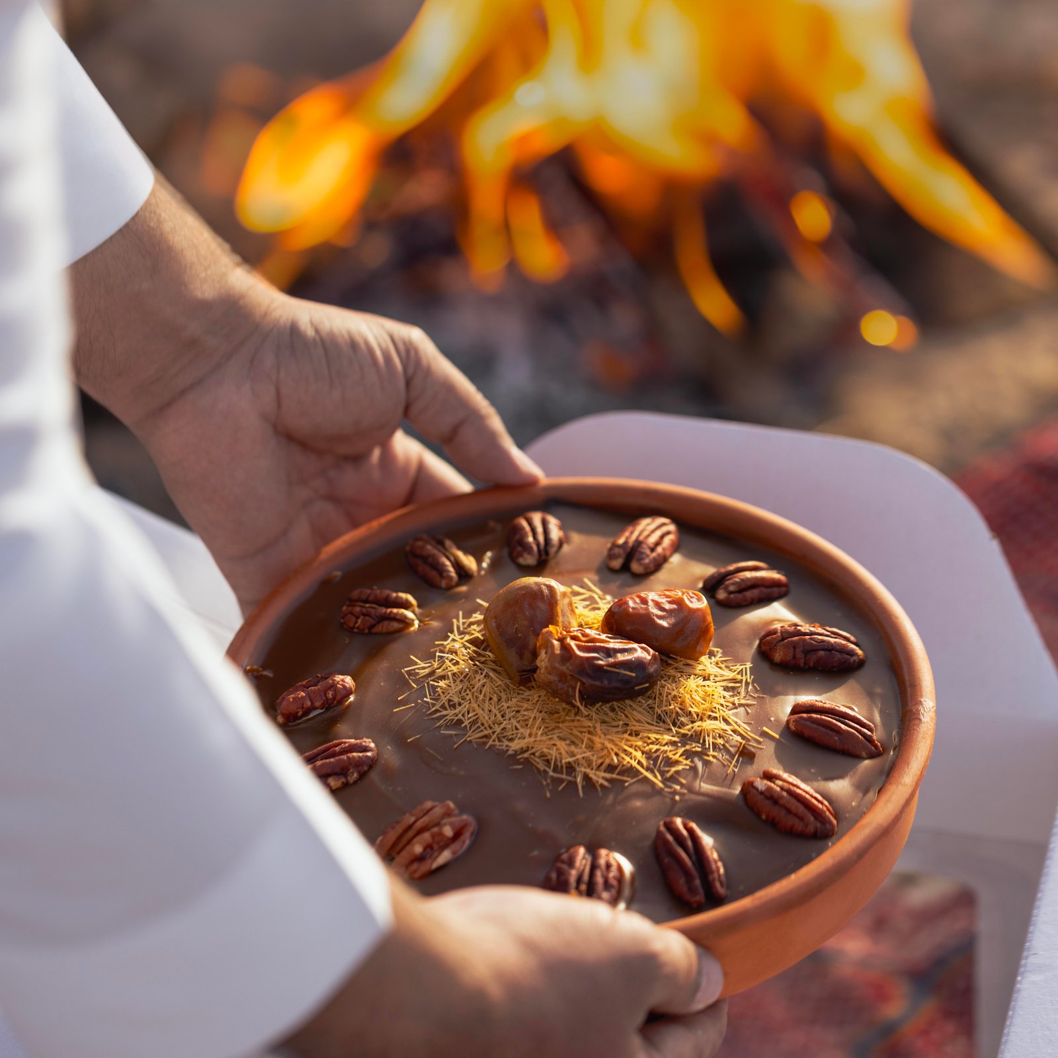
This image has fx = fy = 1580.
> Depth to the chocolate dessert located at (629, 809), please. Reply in plain English.
Looks like 52.4 centimetres.
> Compare the real-world size of the dessert garnish located at (595, 731) and the chocolate dessert located at (629, 809). Which is larger? Reply in plain English.
the chocolate dessert
